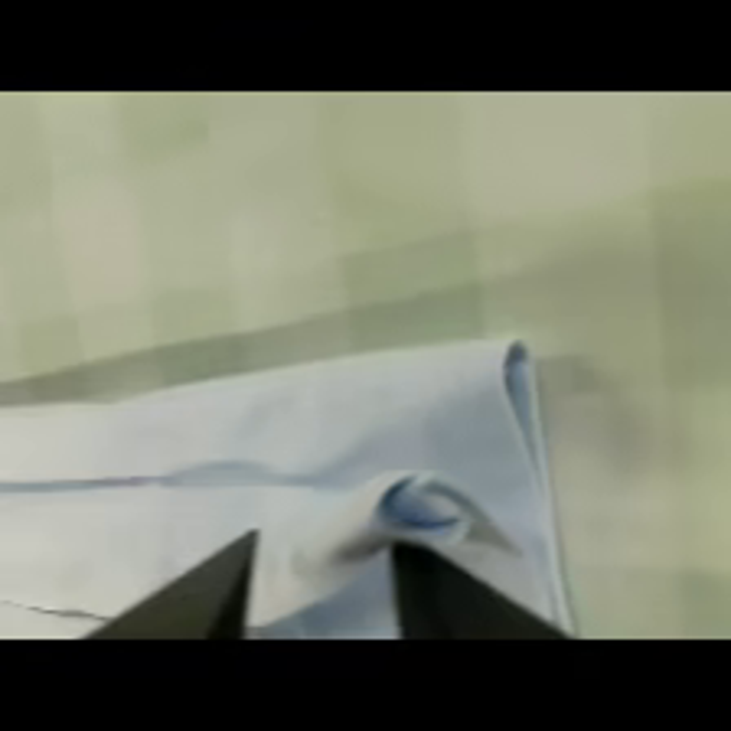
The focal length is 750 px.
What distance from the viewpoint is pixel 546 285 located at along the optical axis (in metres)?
0.171

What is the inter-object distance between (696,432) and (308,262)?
0.349 ft

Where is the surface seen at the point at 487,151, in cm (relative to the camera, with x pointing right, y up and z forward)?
(3.9, 5.9, 17.2)

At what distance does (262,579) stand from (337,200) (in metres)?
0.116

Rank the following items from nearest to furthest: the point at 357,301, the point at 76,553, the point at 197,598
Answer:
the point at 197,598 < the point at 357,301 < the point at 76,553

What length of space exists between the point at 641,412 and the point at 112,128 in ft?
0.593

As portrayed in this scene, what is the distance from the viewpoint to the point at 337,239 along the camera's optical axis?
201 millimetres

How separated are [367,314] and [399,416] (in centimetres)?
2.9

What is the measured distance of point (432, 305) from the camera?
0.619ft

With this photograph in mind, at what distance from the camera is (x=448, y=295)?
0.186m

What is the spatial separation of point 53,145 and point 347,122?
0.121 m

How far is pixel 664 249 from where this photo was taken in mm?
155

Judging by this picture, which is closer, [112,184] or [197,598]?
[197,598]

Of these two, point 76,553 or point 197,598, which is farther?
point 76,553

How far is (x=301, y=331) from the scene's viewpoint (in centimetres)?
21.4

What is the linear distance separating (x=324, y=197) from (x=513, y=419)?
78mm

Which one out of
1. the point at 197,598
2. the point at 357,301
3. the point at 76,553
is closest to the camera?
the point at 197,598

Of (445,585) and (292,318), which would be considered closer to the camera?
(445,585)

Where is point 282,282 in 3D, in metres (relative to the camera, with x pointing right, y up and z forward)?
(-0.010, 0.036, 0.214)

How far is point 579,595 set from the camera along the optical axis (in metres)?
0.181

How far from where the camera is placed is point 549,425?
17.6cm

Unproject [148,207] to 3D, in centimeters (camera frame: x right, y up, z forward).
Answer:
(-5.4, 6.4, 23.9)

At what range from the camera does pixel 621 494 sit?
171 millimetres
